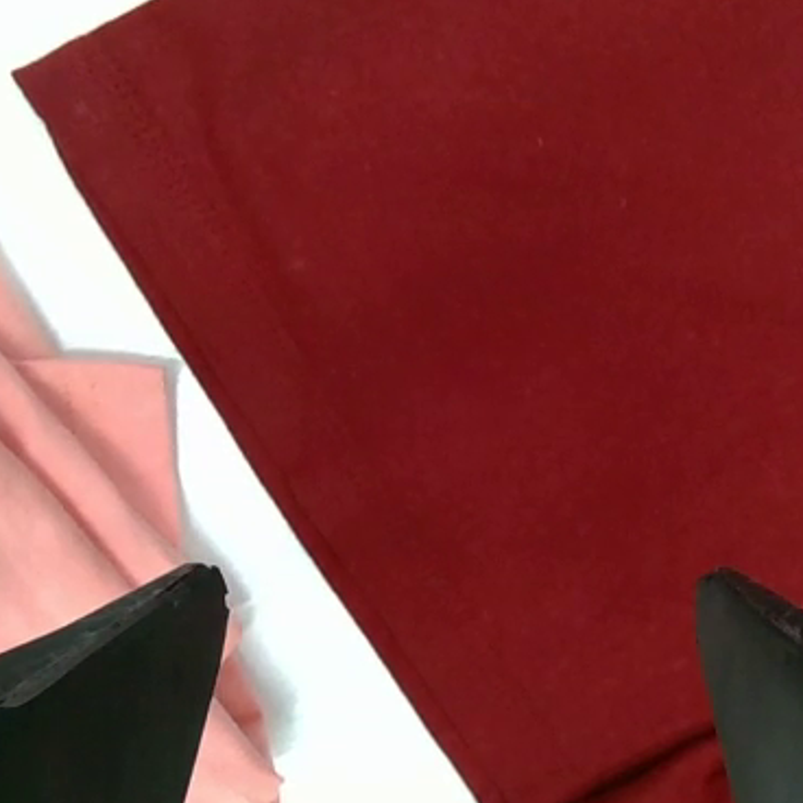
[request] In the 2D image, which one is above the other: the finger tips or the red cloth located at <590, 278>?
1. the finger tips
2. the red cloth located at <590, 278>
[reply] 2.
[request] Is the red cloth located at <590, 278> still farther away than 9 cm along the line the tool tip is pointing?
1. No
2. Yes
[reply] 2.
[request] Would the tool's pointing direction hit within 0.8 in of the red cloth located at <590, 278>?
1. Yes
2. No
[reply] 2.
